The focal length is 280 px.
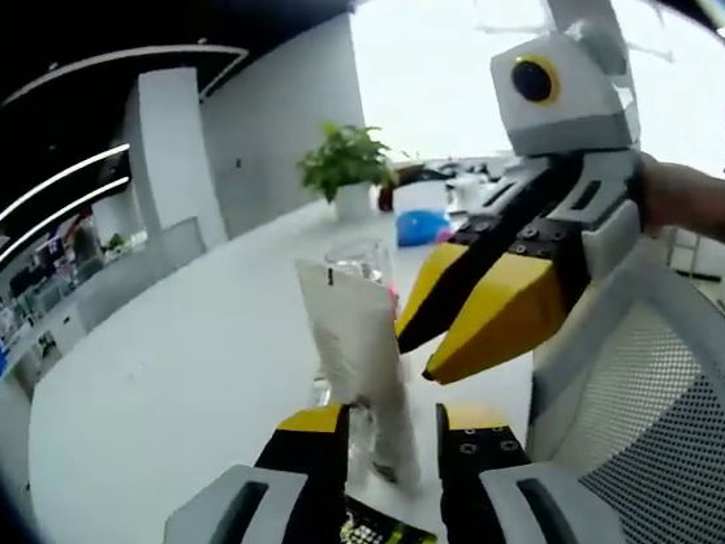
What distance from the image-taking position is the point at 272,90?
2.26 m

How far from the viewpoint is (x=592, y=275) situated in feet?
0.24

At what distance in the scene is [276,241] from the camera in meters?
0.93

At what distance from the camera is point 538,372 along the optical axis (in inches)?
9.09

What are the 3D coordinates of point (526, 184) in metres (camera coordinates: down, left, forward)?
(-0.045, -0.081, 0.116)

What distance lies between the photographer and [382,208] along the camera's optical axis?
103.1 cm

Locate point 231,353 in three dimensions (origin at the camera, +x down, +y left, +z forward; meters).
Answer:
(0.121, 0.205, 0.378)

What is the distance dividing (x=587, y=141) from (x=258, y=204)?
3169 mm

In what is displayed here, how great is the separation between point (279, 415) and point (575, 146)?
335 millimetres

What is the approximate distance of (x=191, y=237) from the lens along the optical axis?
1.64 metres

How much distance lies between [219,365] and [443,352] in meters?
0.38

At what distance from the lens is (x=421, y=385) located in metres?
0.26

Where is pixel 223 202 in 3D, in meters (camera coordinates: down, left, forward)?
(-0.889, 1.764, 3.098)

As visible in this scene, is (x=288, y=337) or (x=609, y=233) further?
(x=288, y=337)

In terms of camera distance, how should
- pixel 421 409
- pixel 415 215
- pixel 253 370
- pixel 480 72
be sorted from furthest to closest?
1. pixel 480 72
2. pixel 415 215
3. pixel 253 370
4. pixel 421 409

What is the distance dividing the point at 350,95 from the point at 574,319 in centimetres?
245.2

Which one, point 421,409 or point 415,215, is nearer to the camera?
point 421,409

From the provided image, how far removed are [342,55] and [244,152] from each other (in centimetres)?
149.1

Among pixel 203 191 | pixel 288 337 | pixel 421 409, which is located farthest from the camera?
pixel 203 191

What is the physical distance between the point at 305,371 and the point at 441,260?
0.27 metres

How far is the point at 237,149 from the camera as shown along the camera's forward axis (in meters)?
2.69

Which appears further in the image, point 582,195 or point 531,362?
point 531,362

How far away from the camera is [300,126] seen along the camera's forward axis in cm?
233.4
